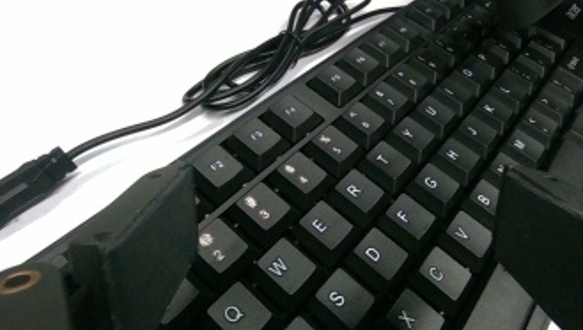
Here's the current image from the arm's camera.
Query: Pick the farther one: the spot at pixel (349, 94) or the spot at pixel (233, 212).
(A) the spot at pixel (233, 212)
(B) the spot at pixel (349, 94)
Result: (B) the spot at pixel (349, 94)
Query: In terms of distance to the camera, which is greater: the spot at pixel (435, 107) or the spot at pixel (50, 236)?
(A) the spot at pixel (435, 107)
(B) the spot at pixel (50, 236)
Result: (A) the spot at pixel (435, 107)
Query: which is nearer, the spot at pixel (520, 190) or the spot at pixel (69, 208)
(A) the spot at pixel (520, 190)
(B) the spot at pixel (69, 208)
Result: (A) the spot at pixel (520, 190)
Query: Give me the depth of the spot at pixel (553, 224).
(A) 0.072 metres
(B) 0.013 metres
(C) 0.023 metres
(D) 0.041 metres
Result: (A) 0.072 metres
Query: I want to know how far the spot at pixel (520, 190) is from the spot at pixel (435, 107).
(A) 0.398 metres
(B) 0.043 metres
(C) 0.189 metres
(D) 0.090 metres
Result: (D) 0.090 metres
